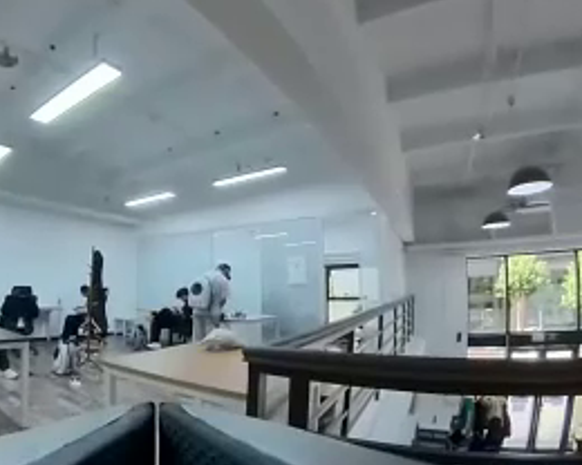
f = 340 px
[request] Tell me the distance from the camera to point (x=283, y=182).
[reply] 5.8 metres
[request] Let me know the depth of point (x=285, y=70).
[reply] 1.5 metres
[request] How far does point (x=370, y=155) lie from the point of view of this shot?
[reply] 2.7 metres
[request] which one closer to camera, point (x=32, y=88) or point (x=263, y=112)?
[reply] point (x=32, y=88)
[request] Please tell me the depth of point (x=379, y=19) as seen from the camera.
[reply] 3.0 metres
[request] How far from the camera would you say point (x=146, y=45) is?
[reply] 3.0 metres
[request] Find the real distance, not the image one, between point (x=263, y=112) and point (x=285, y=70).
[reply] 3.4 metres
[request] Taking depth into account, what's the distance between point (x=379, y=19) and point (x=32, y=88)?
[reply] 3.8 metres
